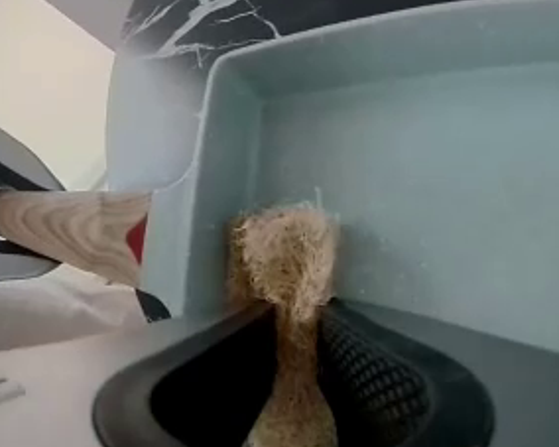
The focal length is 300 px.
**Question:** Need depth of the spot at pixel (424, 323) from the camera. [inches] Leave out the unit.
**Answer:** 3

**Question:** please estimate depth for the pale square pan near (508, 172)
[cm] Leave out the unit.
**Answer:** 9

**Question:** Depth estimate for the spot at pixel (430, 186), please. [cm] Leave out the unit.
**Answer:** 11

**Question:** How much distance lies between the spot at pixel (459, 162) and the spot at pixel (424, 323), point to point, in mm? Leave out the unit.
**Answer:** 61

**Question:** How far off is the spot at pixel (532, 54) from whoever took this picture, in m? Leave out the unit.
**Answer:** 0.08

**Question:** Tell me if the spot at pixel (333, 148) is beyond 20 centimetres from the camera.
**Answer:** No

